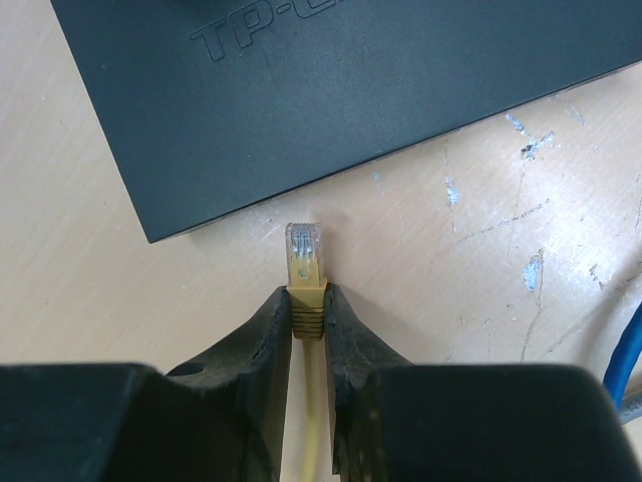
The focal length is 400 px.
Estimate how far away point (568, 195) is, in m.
0.13
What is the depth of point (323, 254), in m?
0.15
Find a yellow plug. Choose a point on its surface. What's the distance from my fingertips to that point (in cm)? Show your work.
Where the fingertips would meet: pixel (309, 295), depth ≈ 14.9 cm
Yellow plug: pixel (306, 280), depth ≈ 13.8 cm
Ahead = object depth − fingertip depth = 13.8 − 14.9 = -1.1 cm
Right of the fingertips ≈ -0.1 cm
Down from the fingertips ≈ -0.6 cm
Total distance = √(ahead² + right² + down²) = √((-1.1)² + (-0.1)² + (-0.6)²) = 1.3 cm
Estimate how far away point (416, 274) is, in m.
0.14
